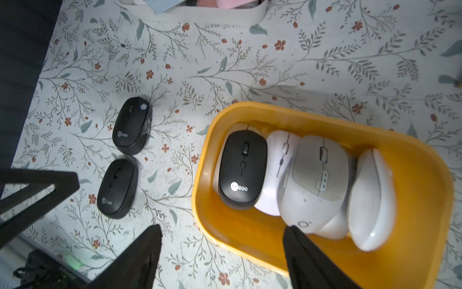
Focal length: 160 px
Lining the jaws up with the storage box at pixel column 403, row 264 requires a translation of 186 millimeters to the right and 93 millimeters down.
Along the tool axis, the white mouse at pixel column 283, row 141 sits beyond the tool tip by 140 millimeters.
Relative to the gripper, the white mouse at pixel column 283, row 141 is on the right.
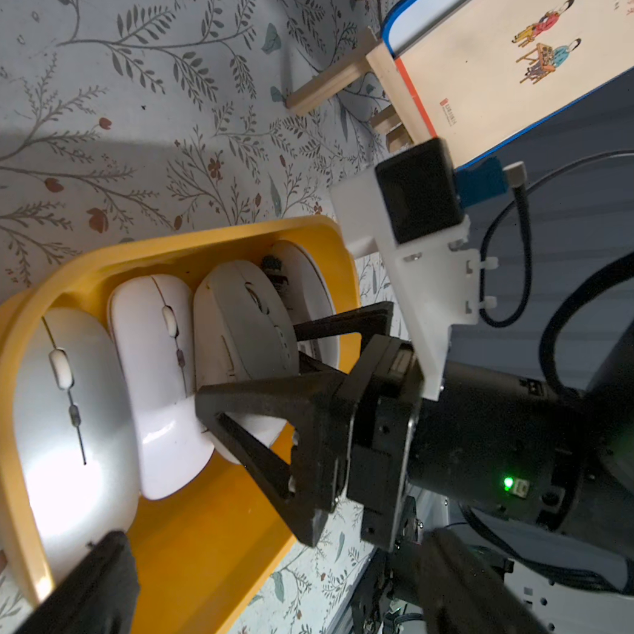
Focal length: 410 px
Along the tool axis, the shallow yellow plastic storage box at pixel column 211, row 537 sits beyond the tool tip by 88 millimeters.
Relative to the gripper, the grey mouse at pixel column 70, row 414 is on the left.
